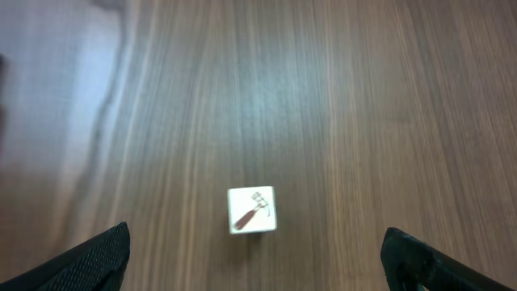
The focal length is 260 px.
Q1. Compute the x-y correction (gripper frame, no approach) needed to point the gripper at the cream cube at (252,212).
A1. It's 0.3 cm left and 4.3 cm down in the gripper's frame.

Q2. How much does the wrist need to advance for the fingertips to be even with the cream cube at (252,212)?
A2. The cream cube at (252,212): 6.8 cm.

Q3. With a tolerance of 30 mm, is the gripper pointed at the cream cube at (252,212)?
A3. no

